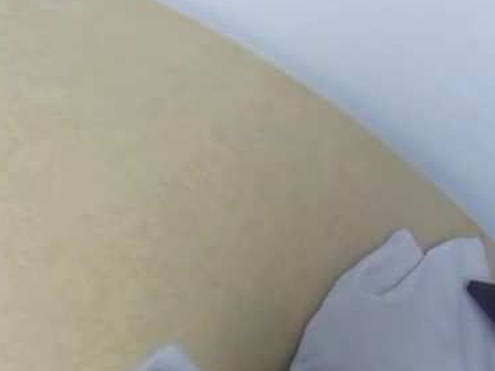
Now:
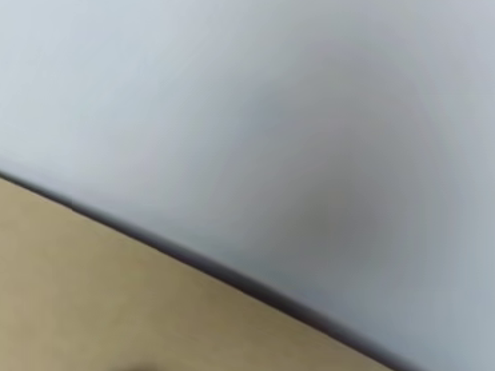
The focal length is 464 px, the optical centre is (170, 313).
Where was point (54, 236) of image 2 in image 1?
[140, 7]
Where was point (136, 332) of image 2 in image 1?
[189, 54]
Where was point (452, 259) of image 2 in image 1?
[396, 35]
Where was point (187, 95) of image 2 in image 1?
out of view
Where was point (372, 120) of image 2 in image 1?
out of view
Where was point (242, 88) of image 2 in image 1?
out of view
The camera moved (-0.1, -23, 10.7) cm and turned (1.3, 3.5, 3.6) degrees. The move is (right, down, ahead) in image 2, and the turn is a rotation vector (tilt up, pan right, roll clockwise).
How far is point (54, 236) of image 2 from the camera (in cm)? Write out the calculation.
Match in image 1: (140, 7)
Lens distortion: too large to triangulate
Depth by eye ≈ 25.5 cm
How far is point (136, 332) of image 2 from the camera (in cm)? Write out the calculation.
Match in image 1: (189, 54)
Lens distortion: too large to triangulate
Depth by eye ≈ 25.5 cm
